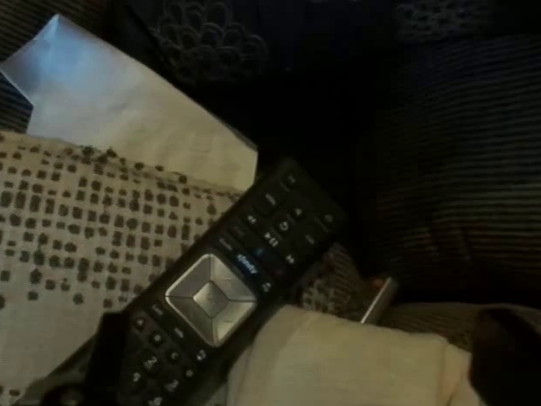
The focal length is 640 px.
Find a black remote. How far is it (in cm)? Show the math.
Position in the image: (200, 313)
Edge pixels: (181, 257), (256, 330)
Apparent size = √((256 − 181)² + (330 − 257)²) = 105 px
True size ≈ 4.7 cm
Distance = focal length × true size ÷ apparent size = 640 × 4.7 ÷ 105 = 28.6 cm
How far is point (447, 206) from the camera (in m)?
0.444
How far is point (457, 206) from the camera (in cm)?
43.8
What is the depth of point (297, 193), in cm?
31.1
